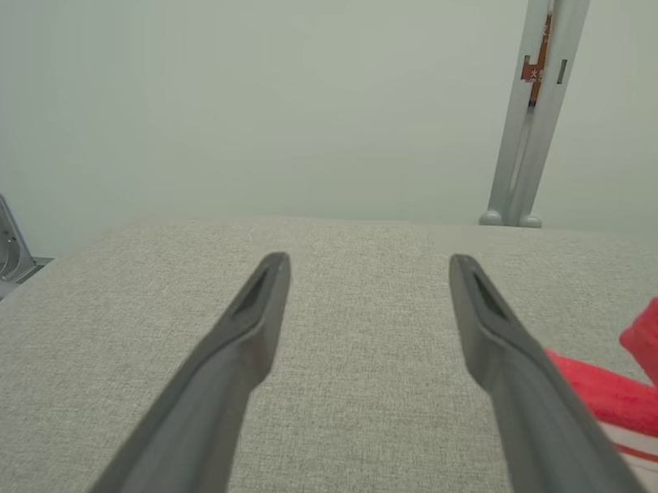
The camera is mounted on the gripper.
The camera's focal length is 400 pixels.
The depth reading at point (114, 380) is 253 mm.
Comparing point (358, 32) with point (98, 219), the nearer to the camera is point (358, 32).
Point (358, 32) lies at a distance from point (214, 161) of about 337 mm.
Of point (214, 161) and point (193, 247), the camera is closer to point (193, 247).
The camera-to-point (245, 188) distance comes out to 760 mm.
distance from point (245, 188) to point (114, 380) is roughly 543 mm
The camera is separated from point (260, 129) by 696 mm.
